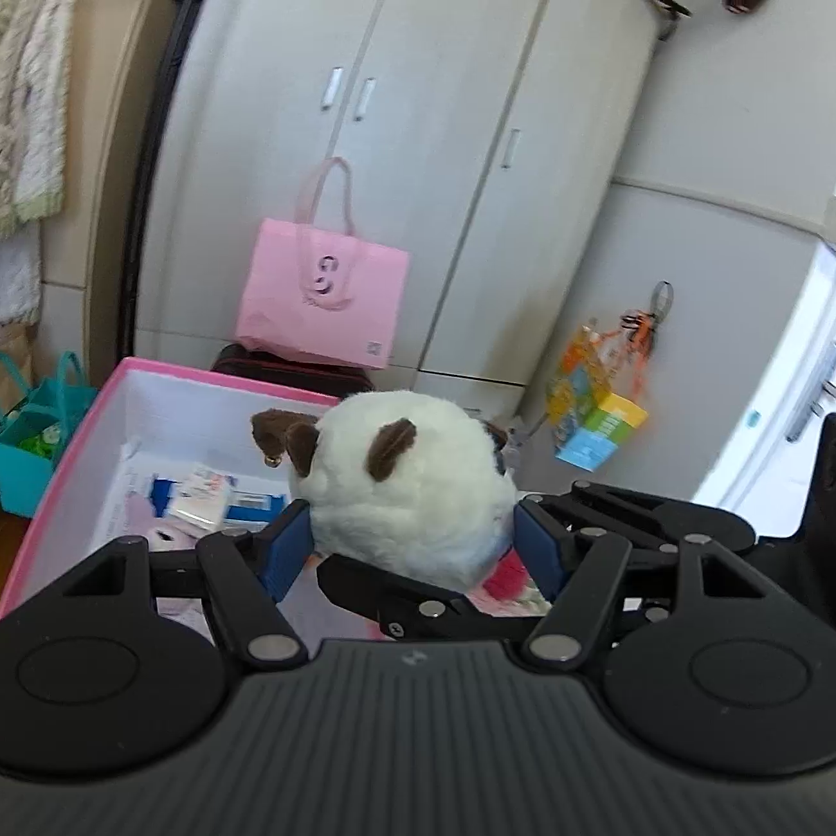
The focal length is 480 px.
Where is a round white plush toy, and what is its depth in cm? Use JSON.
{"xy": [406, 489], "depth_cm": 13.6}
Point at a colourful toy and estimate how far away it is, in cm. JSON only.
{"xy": [599, 406], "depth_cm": 91.1}
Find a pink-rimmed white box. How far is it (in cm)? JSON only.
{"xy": [83, 438], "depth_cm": 28.6}
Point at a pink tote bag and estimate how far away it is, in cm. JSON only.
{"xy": [321, 290], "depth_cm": 94.6}
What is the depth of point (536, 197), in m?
1.085
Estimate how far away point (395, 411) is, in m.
0.147
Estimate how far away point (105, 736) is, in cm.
3.8
